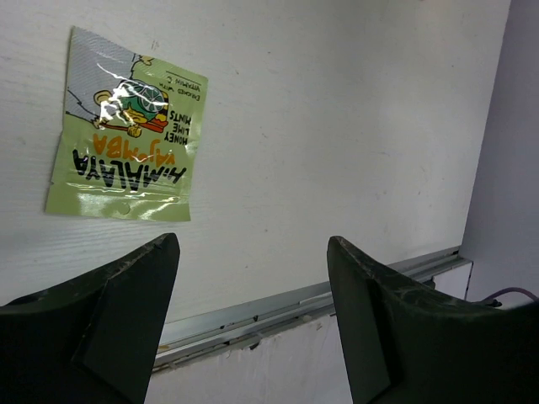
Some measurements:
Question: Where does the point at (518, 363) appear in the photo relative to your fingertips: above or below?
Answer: below

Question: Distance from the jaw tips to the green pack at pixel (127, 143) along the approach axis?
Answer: about 8.0 centimetres

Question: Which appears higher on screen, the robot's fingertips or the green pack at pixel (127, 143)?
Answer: the green pack at pixel (127, 143)

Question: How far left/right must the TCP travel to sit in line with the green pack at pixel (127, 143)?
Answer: left: 8.1 centimetres

